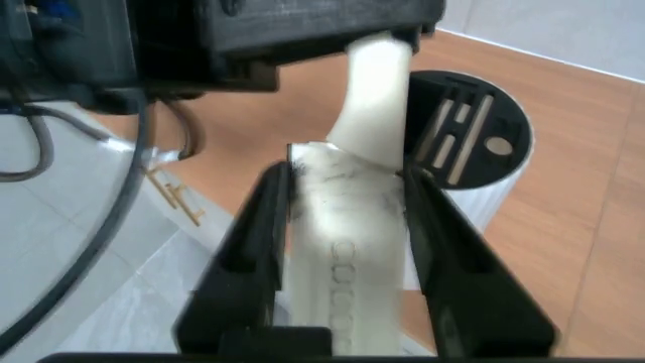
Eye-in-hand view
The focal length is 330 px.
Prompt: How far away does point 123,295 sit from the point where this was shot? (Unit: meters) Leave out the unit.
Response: 1.233

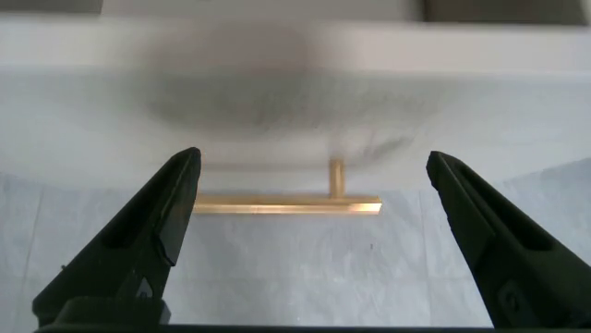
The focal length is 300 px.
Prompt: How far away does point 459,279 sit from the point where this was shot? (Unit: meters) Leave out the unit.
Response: 0.610

